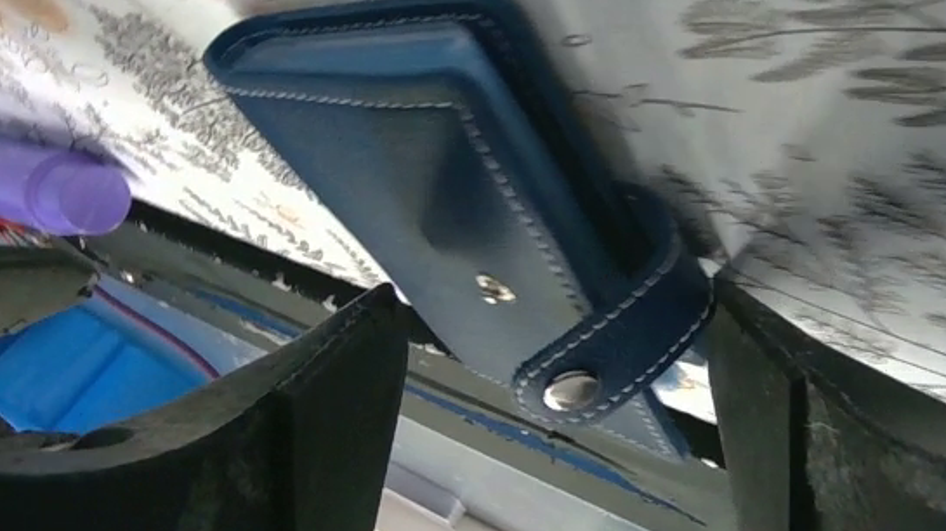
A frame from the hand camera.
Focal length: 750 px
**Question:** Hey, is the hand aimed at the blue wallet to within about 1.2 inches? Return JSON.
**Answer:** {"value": false}

